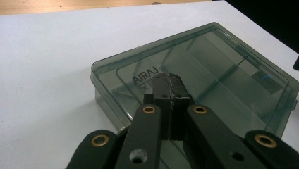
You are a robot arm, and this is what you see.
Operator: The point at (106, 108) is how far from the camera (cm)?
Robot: 13.8 cm.
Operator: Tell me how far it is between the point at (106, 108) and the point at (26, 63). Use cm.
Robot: 9.0 cm.
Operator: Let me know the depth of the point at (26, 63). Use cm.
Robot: 14.6 cm.
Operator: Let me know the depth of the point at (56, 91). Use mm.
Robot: 139 mm.
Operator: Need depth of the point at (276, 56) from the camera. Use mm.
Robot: 342 mm.
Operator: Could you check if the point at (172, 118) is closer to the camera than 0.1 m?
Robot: Yes.
